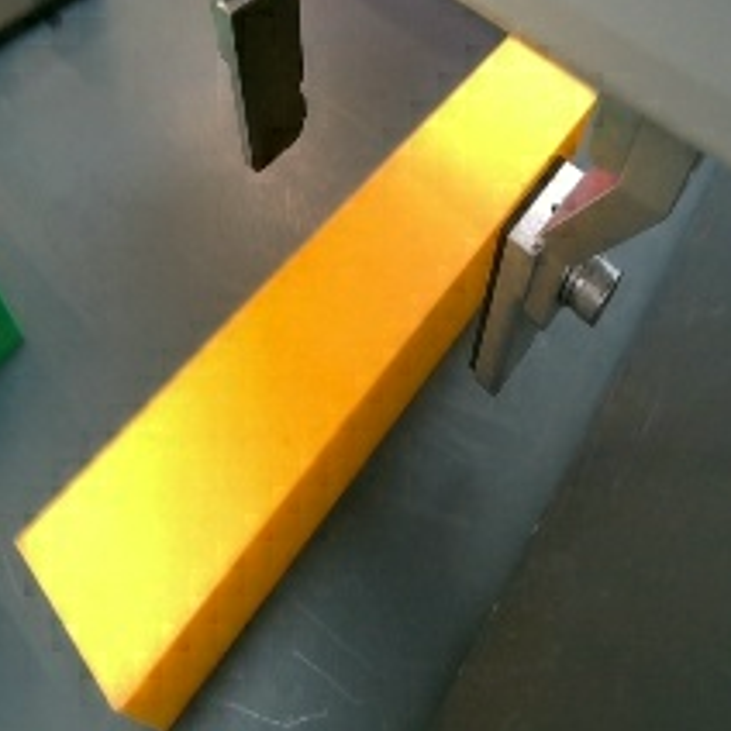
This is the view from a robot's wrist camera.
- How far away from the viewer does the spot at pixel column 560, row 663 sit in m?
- 0.123 m
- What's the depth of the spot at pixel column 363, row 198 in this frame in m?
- 0.162 m
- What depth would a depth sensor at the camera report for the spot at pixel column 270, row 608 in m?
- 0.147 m
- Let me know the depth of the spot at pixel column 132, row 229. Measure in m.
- 0.198 m
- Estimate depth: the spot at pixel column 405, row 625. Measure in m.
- 0.148 m
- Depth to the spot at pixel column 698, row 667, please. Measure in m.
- 0.105 m
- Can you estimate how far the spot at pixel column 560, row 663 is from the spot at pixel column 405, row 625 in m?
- 0.042 m
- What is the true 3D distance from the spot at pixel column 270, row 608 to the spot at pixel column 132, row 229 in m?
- 0.119 m
